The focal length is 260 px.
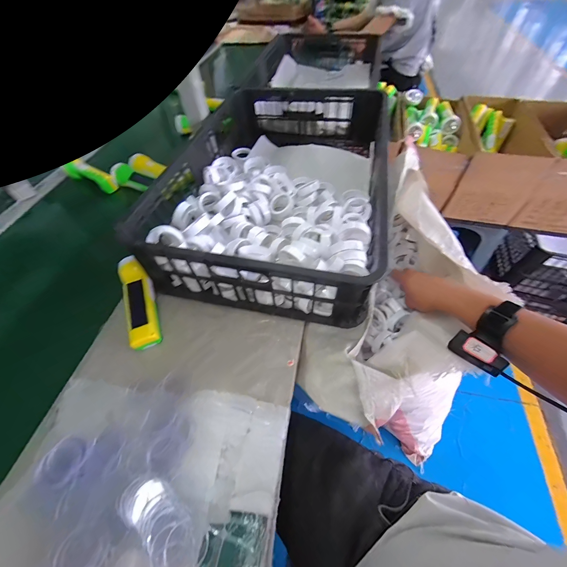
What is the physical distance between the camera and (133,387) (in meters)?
0.38

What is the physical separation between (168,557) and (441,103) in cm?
129.4

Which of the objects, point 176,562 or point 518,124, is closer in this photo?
point 176,562

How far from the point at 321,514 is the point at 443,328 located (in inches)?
13.63

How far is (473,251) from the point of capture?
1440mm

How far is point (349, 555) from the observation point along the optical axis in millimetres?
346

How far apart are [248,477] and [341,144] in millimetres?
796

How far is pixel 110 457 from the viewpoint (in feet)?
1.07

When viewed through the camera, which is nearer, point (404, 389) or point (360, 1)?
point (404, 389)

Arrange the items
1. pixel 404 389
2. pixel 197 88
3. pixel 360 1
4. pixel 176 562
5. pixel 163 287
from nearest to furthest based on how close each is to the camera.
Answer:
pixel 176 562, pixel 404 389, pixel 163 287, pixel 197 88, pixel 360 1

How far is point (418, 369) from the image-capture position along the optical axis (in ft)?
1.28

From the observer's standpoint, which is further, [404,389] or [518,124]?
[518,124]

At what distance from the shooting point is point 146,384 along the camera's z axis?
1.263ft

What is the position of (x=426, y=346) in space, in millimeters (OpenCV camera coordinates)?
(214, 94, 392)

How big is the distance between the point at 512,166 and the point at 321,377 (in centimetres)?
80.0

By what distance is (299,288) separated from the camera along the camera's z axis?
388 mm

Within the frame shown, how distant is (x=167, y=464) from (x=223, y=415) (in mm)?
82

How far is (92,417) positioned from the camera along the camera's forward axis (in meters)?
0.36

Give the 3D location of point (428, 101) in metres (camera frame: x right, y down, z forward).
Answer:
(0.501, -0.628, 0.902)

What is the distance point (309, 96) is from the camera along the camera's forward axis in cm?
65.8

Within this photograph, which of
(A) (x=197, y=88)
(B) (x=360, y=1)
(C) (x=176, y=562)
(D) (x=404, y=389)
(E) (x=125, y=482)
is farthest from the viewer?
(B) (x=360, y=1)

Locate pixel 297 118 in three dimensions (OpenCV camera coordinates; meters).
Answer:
(0.038, -0.448, 0.711)

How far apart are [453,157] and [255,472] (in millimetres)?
912
